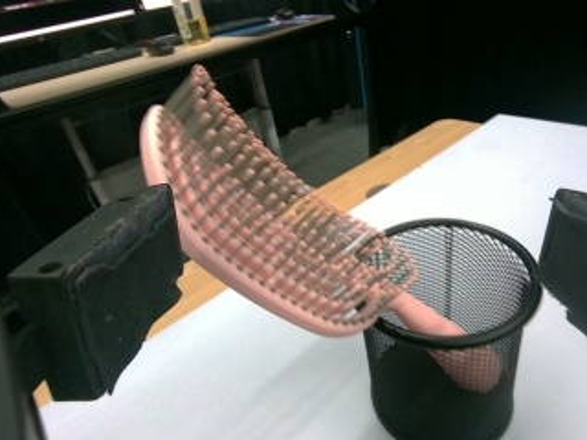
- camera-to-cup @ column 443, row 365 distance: 17 cm
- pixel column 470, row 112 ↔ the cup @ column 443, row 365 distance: 138 cm
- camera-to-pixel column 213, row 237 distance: 12 cm
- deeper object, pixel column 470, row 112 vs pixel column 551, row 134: pixel column 470, row 112
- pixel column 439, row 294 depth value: 25 cm
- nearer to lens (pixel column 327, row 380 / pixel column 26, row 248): pixel column 327, row 380
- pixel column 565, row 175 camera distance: 40 cm
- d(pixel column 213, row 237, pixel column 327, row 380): 18 cm
